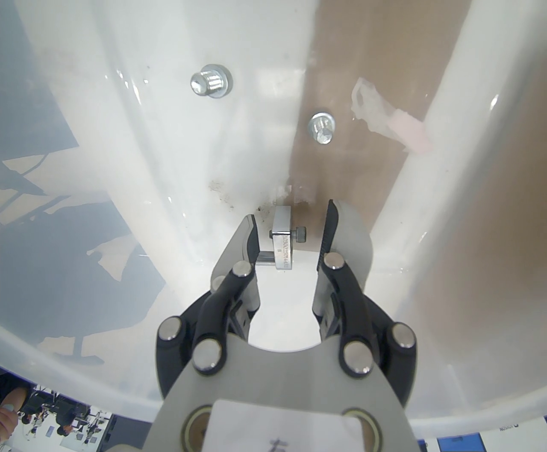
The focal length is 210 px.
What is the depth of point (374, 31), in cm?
7.7
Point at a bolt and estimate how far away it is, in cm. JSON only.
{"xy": [211, 82], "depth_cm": 8.4}
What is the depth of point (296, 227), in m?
0.138
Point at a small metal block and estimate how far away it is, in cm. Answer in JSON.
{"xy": [283, 245], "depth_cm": 11.6}
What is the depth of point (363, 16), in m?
0.074
